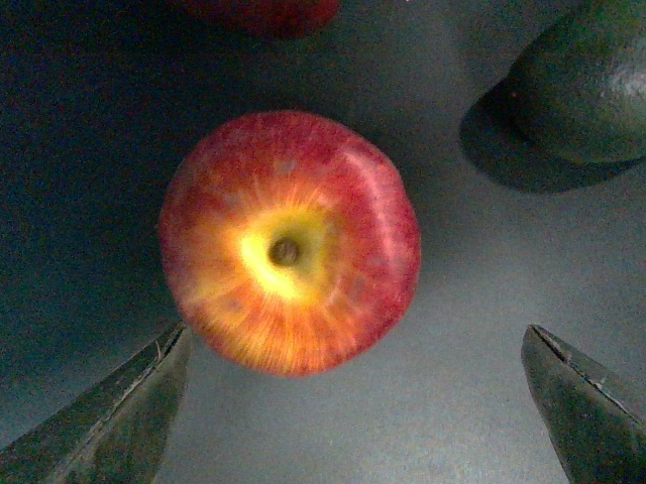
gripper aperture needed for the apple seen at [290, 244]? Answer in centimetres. I'd estimate 6.9cm.
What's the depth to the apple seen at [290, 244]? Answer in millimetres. About 101mm.
